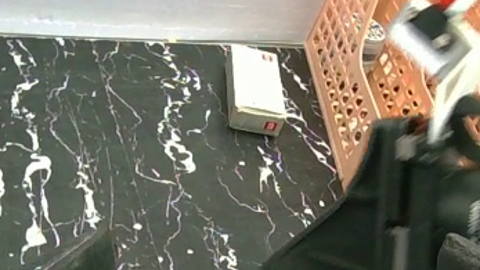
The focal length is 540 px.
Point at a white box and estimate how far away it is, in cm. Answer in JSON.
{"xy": [257, 111], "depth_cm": 56.0}
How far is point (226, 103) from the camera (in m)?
0.603
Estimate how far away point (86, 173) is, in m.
0.473
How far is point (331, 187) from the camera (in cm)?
57.2
